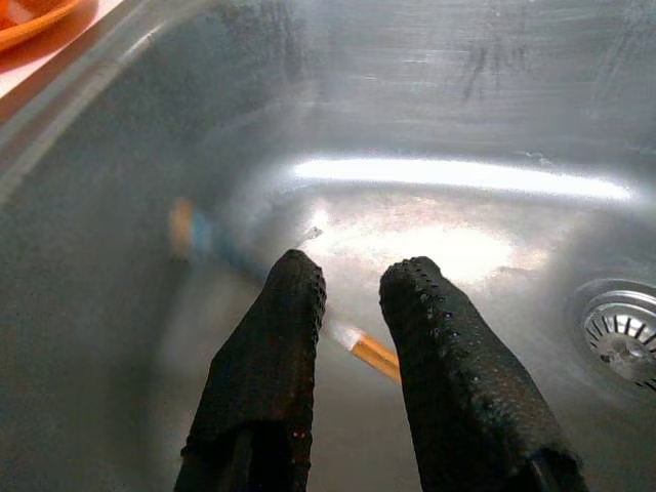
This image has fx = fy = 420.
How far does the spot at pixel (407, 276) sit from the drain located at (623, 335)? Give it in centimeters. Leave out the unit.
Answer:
32.0
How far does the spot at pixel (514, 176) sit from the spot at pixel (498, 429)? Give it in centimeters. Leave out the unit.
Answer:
38.5
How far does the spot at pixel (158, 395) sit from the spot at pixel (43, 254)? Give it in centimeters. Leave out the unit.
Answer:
13.1
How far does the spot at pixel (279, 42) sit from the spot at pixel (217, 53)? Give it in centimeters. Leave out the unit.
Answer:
5.1
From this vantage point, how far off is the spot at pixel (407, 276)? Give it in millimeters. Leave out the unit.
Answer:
92
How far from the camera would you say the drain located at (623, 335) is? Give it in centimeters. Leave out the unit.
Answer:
31.9
